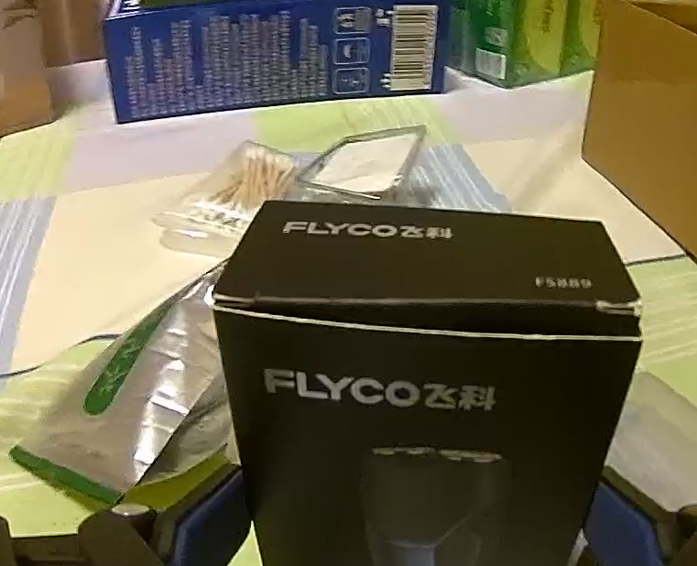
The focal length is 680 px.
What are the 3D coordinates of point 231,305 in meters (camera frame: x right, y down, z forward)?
(-0.018, 0.003, 0.105)

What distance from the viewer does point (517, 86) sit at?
0.604 metres

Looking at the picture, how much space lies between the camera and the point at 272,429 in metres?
0.116

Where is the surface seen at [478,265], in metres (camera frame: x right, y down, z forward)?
(0.021, -0.003, 0.108)

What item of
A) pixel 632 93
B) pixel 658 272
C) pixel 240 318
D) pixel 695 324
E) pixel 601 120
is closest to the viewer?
pixel 240 318

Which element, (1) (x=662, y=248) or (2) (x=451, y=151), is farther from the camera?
(2) (x=451, y=151)

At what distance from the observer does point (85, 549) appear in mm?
86

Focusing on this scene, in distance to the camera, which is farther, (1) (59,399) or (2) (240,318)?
(1) (59,399)

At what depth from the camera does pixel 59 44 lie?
54.63 inches

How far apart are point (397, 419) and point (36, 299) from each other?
29.6 centimetres

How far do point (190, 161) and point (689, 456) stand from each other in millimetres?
369

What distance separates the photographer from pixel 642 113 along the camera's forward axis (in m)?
0.404

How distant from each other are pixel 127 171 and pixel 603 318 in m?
0.421

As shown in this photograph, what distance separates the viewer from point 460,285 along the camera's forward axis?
0.103m

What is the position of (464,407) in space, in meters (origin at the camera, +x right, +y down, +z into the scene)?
(0.019, 0.020, 0.108)

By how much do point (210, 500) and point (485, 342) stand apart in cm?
5.6

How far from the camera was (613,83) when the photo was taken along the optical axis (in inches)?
16.93

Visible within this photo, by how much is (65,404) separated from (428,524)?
0.201 metres

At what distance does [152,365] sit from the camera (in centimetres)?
26.2

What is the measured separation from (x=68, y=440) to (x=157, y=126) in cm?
33.0

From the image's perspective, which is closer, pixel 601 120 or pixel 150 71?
pixel 601 120

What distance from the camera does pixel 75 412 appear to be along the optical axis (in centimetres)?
26.3

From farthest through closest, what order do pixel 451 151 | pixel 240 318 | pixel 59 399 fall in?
pixel 451 151, pixel 59 399, pixel 240 318
